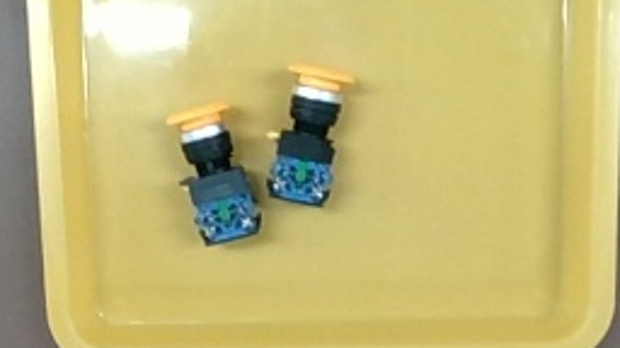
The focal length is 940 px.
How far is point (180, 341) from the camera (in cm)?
57.4
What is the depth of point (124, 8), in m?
0.557
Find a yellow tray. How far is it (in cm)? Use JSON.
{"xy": [463, 242], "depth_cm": 56.9}
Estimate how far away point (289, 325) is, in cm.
58.2
